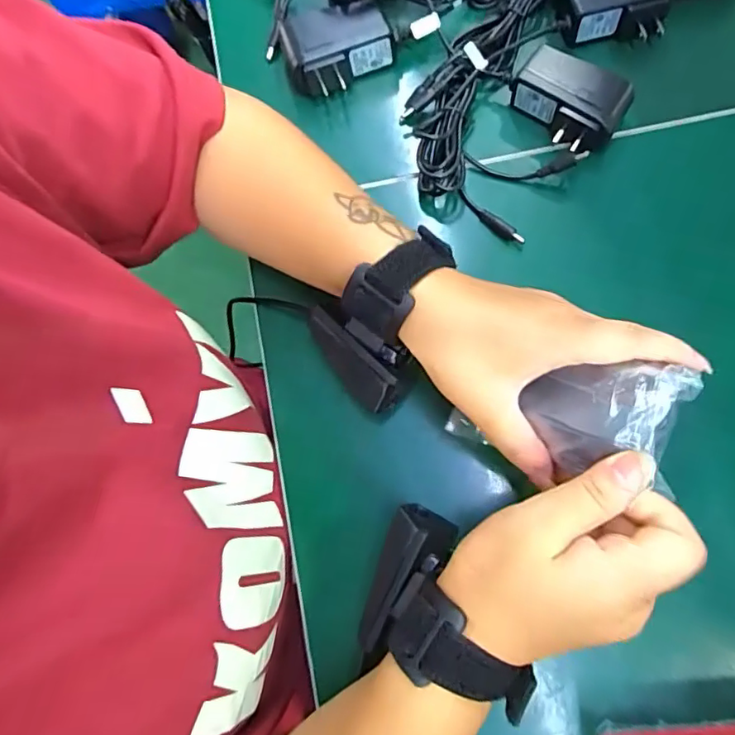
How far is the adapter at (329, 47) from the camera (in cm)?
37.2
